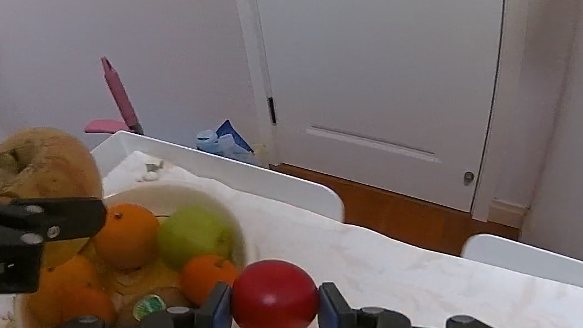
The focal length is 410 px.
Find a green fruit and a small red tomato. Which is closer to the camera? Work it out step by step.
Green fruit: pixel (191, 232), depth ~ 29.0 cm
Small red tomato: pixel (274, 302), depth ~ 12.9 cm
Compare the depths: 12.9 < 29.0
Answer: small red tomato
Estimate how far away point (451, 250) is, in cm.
123.2
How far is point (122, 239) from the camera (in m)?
0.31
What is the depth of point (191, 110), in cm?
123.0
